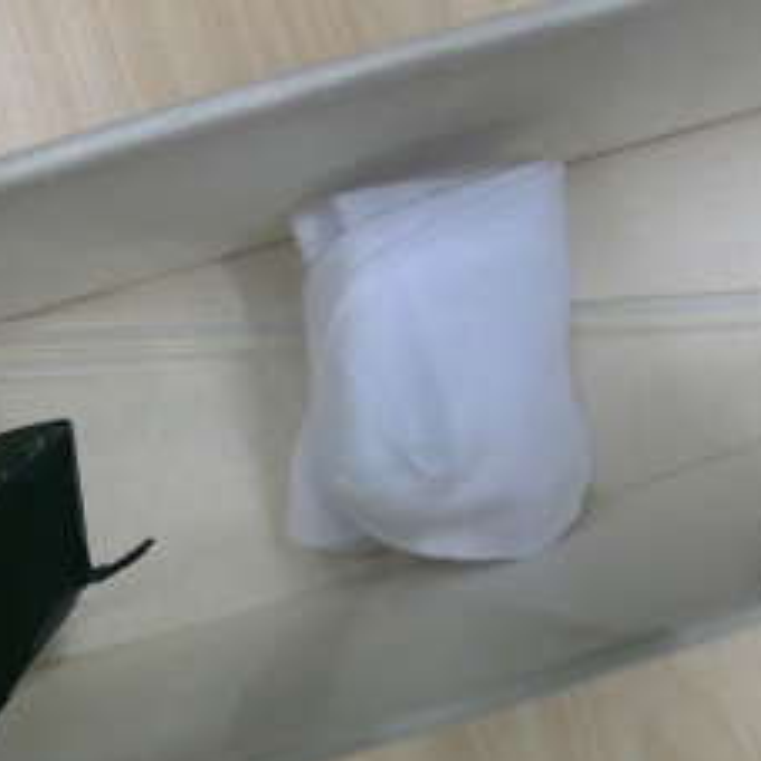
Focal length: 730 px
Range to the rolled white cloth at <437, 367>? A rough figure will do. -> ~0.16 metres
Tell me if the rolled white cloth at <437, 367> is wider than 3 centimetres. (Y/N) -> Y
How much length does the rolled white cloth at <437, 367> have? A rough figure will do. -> ~0.09 metres
